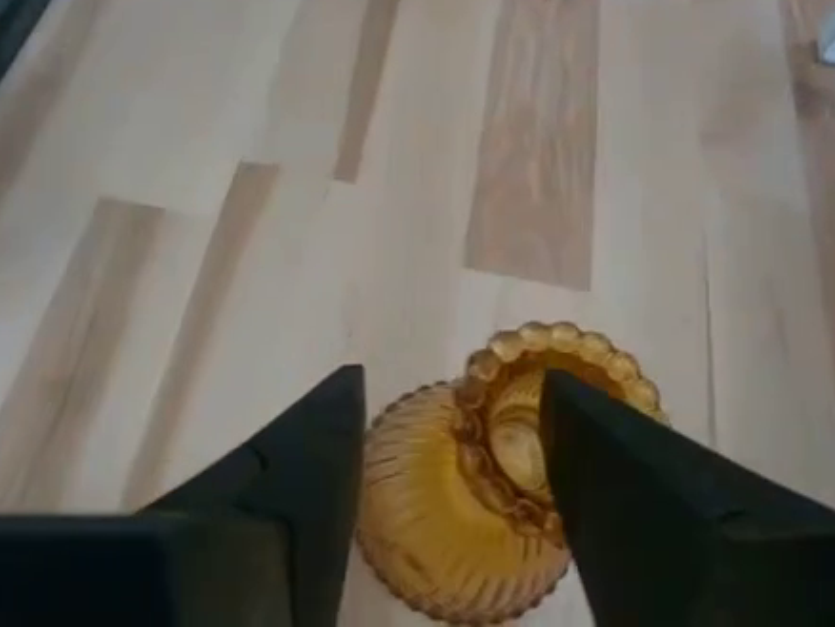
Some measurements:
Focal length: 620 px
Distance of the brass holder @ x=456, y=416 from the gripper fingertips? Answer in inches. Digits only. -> 0.2
